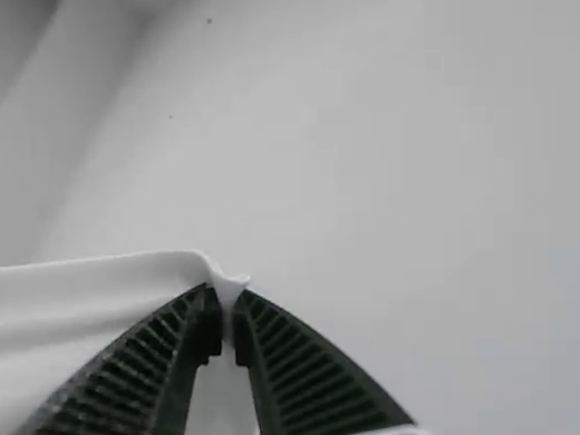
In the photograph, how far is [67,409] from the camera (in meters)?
0.082

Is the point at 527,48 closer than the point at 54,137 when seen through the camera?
Yes

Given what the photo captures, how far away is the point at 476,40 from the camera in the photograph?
0.823 feet

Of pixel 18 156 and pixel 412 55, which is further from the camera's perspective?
pixel 18 156

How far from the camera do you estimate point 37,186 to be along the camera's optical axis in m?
0.541

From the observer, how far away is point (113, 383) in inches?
3.48

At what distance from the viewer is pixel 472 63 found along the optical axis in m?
0.247

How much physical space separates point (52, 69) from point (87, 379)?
57.3cm

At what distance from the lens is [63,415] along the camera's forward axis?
0.081 metres

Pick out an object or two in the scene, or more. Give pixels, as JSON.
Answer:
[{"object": "white shirt", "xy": [29, 325]}]

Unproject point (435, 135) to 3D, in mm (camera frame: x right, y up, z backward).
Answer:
(68, 38, -241)

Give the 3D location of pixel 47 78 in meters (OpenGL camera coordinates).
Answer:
(-0.278, 0.159, -0.565)

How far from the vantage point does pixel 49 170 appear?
1.806 feet

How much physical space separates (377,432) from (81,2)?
66.0 cm

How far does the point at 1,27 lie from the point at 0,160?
0.267 meters

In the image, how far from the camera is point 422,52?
0.894ft

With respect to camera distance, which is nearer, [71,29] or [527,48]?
[527,48]

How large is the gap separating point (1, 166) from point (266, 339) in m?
0.519
